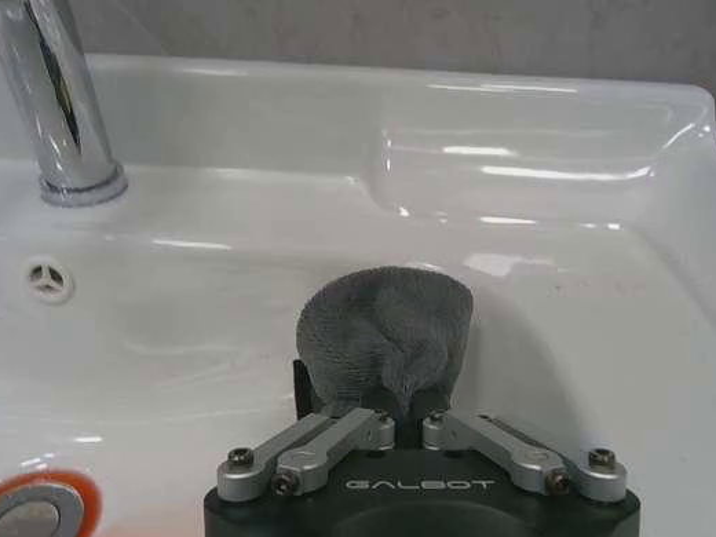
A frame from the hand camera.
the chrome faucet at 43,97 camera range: 0.289 metres.
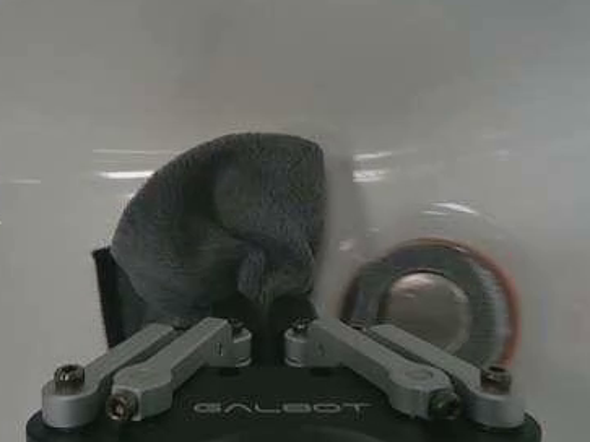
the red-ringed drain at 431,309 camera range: 0.225 metres.
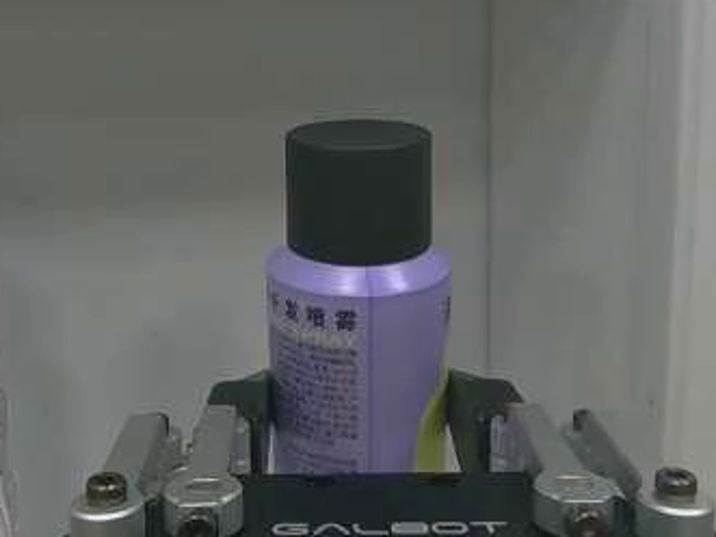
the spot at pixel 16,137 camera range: 0.252 metres.
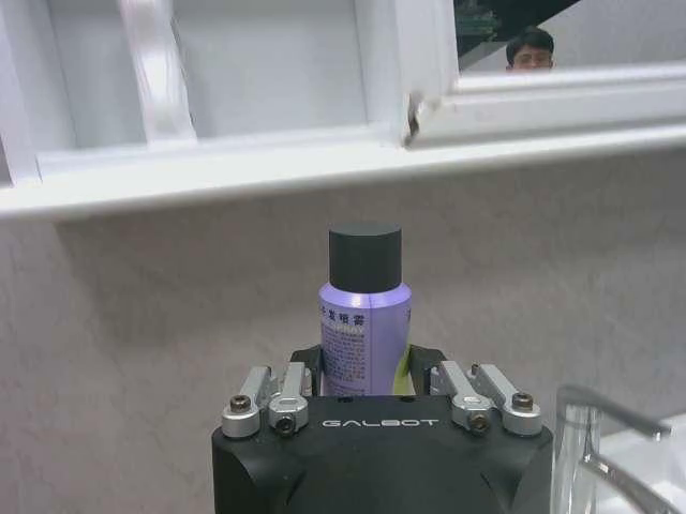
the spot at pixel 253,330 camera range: 0.436 metres.
